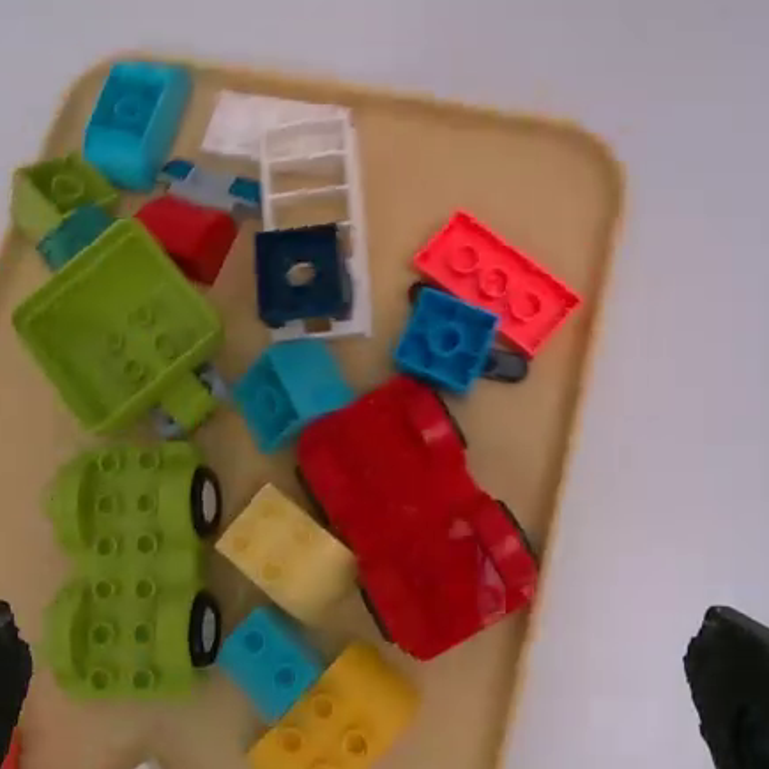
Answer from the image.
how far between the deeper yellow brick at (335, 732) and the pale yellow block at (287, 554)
Roughly 64 mm.
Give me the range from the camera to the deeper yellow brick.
Roughly 241 mm.
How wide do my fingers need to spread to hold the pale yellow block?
Roughly 32 mm.
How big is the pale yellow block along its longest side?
Roughly 52 mm.
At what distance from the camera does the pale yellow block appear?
Roughly 254 mm.
